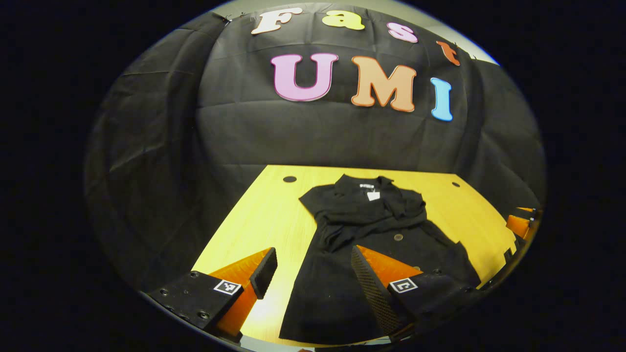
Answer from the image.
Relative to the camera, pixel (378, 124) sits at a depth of 25.9 inches.
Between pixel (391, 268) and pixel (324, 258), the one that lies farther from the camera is pixel (324, 258).
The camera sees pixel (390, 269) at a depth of 3.2 inches.
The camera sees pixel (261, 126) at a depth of 27.5 inches.
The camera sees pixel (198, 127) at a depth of 26.2 inches.
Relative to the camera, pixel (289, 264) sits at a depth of 10.1 inches.
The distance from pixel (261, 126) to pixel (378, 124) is 22.3 inches.
